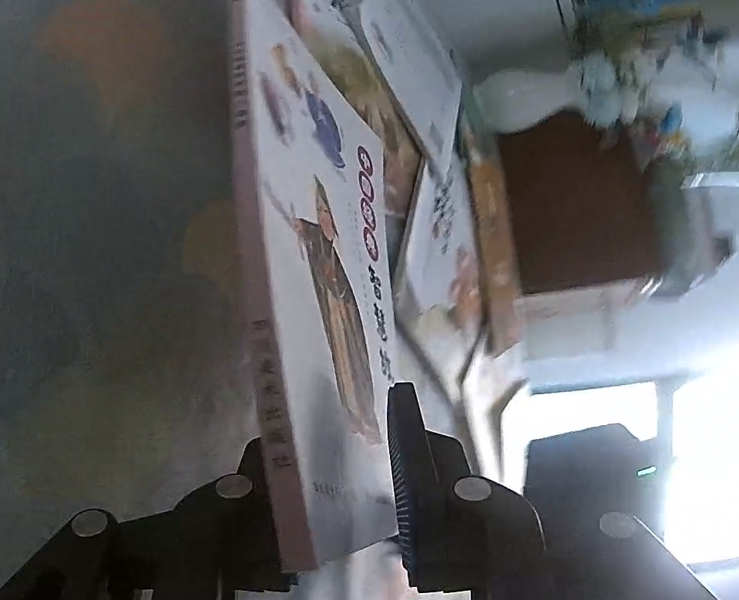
Q: Please report the distance between the lens and the spot at pixel [147, 466]. In inches, please.
A: 4.8
Q: Along the viewing direction, how far away is the spot at pixel [699, 299], in inches?
A: 63.9
Q: Pick the nearer of the spot at pixel [35, 265] and the spot at pixel [604, 273].
A: spot at pixel [35, 265]
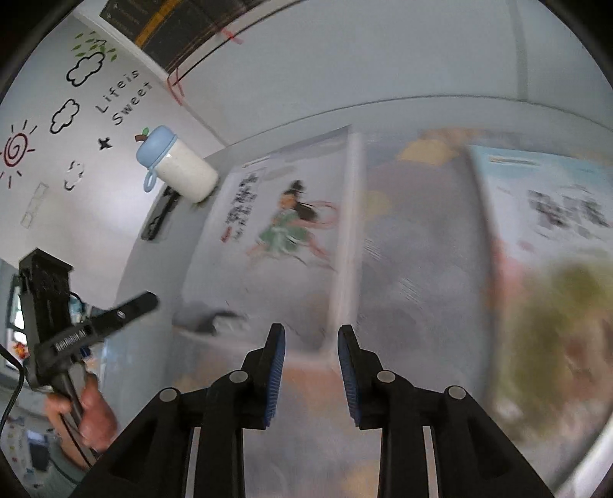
Q: Please report the distance between the lens and the spot at pixel [490, 326]. In inches, please.
A: 3.8
Q: Along the viewing direction, how far away is the spot at pixel [305, 285], in inches?
A: 6.2
Q: Pick the nearer of the spot at pixel [134, 232] and the spot at pixel [265, 68].
A: spot at pixel [265, 68]
